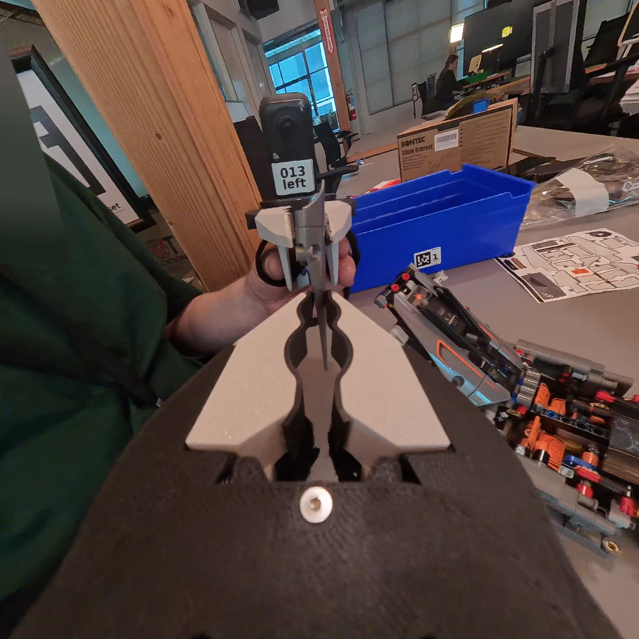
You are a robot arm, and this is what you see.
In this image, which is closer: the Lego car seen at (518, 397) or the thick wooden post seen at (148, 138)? Closer: the Lego car
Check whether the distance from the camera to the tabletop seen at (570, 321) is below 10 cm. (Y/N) N
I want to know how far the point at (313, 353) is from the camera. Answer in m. Looks like 0.374 m.
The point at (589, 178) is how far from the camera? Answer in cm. 43.1 cm or so.
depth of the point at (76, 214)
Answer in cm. I'd say 26.4 cm.
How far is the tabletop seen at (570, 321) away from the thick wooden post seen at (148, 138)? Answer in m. Just about 0.717 m.
